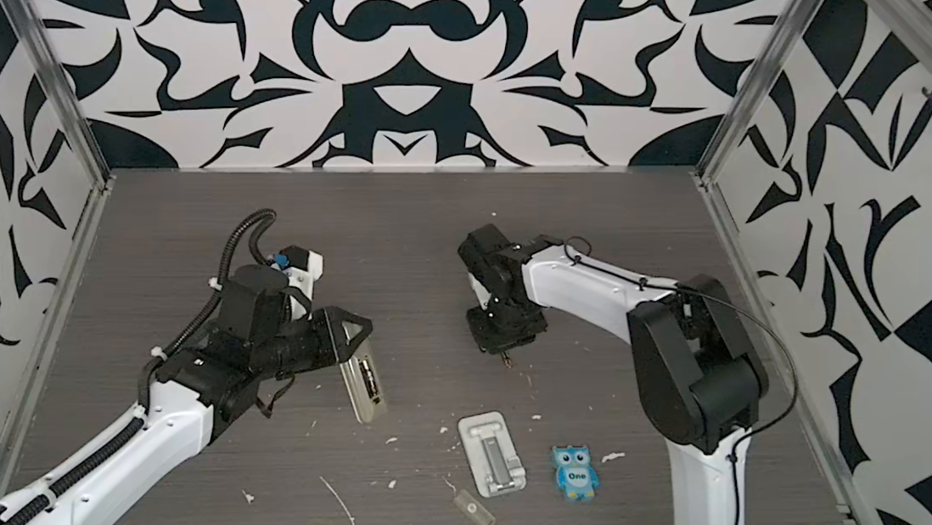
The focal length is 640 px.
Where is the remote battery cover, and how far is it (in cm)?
(466, 501), 84.4 cm
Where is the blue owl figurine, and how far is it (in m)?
(575, 475), 0.852 m
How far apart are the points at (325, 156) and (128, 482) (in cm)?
83.7
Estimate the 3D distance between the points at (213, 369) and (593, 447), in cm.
54.8
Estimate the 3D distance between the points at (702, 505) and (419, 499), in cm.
36.4
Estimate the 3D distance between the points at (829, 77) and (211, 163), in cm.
105.0
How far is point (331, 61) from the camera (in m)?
1.100
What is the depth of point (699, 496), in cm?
60.1
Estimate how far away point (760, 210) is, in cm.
112.8
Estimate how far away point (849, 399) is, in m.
0.914
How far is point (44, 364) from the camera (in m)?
1.022
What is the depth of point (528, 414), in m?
0.920
